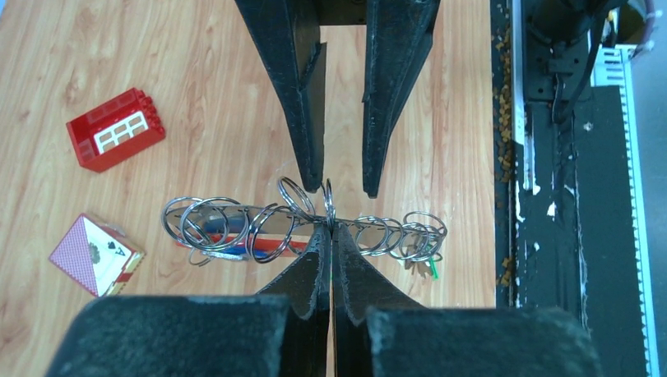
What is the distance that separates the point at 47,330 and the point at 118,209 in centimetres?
15.8

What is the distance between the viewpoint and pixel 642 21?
41.6 centimetres

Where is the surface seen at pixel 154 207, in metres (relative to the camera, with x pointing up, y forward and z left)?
(-0.023, 0.433, 0.219)

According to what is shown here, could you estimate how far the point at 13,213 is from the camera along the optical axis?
1.483 ft

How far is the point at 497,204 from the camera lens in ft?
1.31

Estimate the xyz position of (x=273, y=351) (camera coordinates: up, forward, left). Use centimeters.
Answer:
(-1.4, 3.1, 0.5)

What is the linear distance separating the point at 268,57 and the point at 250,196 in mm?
322

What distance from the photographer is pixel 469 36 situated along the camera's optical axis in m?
0.44

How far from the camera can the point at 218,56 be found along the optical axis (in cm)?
47.3

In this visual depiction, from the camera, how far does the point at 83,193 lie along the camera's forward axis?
448 mm

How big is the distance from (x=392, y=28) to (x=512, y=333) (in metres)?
0.10

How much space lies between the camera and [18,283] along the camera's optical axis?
0.43 metres

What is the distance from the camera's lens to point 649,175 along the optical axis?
0.38 m

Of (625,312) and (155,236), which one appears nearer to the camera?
(625,312)

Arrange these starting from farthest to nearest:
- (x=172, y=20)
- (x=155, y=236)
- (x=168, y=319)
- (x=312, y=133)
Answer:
(x=172, y=20)
(x=155, y=236)
(x=312, y=133)
(x=168, y=319)

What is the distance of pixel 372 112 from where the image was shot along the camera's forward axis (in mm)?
122

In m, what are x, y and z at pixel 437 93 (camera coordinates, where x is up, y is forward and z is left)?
(0.115, 0.427, -0.126)

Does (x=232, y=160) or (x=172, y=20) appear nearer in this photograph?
(x=232, y=160)

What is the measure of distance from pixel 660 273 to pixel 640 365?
3.64 inches

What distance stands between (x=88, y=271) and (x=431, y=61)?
474 mm

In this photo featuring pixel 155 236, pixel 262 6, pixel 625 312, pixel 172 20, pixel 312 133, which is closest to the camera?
pixel 262 6

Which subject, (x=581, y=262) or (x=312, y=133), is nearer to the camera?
(x=312, y=133)

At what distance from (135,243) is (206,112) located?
0.596 feet
